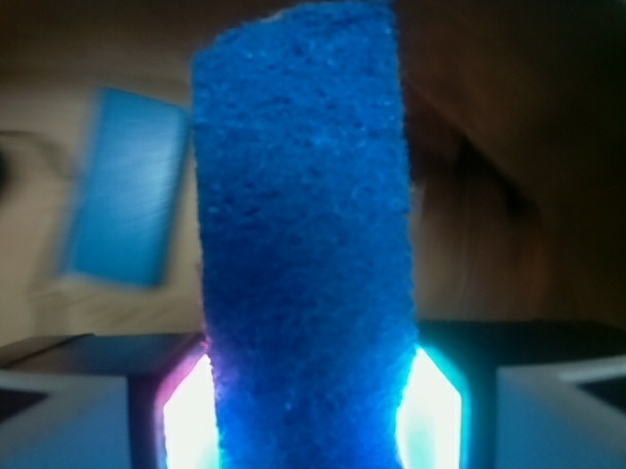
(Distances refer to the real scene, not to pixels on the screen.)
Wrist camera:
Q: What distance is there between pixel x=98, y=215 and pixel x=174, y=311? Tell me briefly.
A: Around 3.9cm, point to point.
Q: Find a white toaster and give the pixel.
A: There isn't a white toaster in this view.
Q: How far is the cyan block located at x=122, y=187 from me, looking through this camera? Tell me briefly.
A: It's about 10.3cm away.
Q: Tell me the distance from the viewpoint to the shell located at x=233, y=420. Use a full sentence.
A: This image doesn't seem to have a shell in it.
